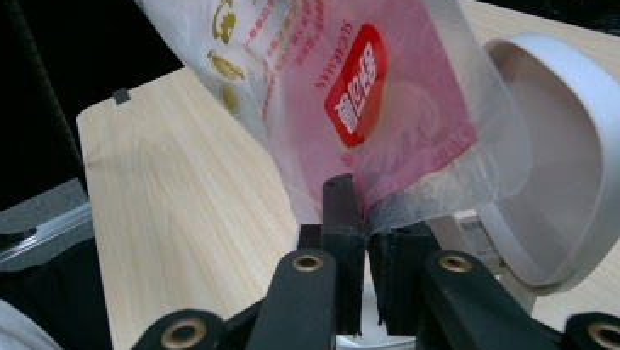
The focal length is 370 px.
Checking: how far is the surface at x=213, y=333 from my camera right now, in metres? No need to be exact. Answer in JSON.
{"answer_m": 0.06}

How far is the surface at x=107, y=152 beyond the surface at x=573, y=240 as seen from the camera, in metres? No need to be exact. Answer in JSON.
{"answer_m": 0.35}

Give me the range from the camera to the surface at x=175, y=318. Measure in metres. No need to be exact. Answer in JSON.
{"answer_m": 0.06}

